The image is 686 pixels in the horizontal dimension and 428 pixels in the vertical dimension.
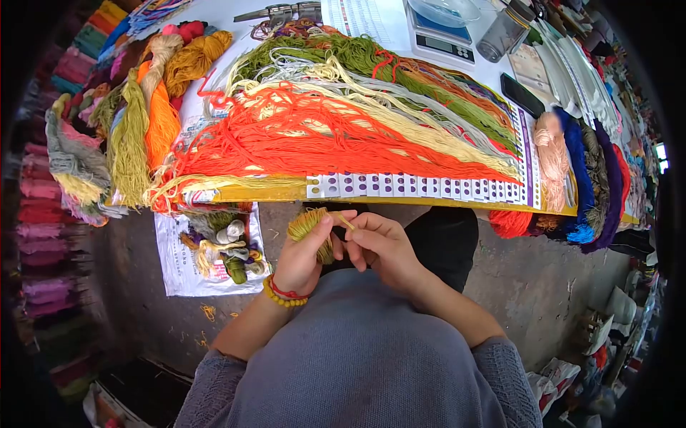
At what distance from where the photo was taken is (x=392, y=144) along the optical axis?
324mm

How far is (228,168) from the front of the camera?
33.6 cm

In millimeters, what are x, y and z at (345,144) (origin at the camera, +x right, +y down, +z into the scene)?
(16, -116, 315)

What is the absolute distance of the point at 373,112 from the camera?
1.037 ft

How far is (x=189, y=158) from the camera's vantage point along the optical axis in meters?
0.35

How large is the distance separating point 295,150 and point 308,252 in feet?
0.57

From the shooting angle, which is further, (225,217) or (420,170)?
(225,217)

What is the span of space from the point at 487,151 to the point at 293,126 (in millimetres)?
350

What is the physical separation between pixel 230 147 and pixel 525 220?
89.0cm

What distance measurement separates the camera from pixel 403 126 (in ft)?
1.04

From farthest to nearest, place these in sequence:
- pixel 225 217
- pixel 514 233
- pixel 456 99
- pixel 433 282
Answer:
pixel 225 217 → pixel 514 233 → pixel 456 99 → pixel 433 282

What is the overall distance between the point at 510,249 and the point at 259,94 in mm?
1363

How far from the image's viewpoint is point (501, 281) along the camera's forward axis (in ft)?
3.18

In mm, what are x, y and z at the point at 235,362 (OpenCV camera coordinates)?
(-134, 190, 231)

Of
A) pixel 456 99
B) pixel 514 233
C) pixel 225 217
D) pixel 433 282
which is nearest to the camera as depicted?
pixel 433 282

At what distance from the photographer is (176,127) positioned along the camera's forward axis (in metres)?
0.34

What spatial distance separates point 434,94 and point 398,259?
29.8cm

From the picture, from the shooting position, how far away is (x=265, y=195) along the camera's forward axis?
1.152 feet

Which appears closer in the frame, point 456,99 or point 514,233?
point 456,99

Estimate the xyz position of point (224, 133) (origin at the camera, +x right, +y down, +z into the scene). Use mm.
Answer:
(-191, -153, 322)

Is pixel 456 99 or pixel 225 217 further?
pixel 225 217

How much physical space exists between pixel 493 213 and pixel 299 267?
0.74m

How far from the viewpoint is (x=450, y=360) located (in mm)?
169
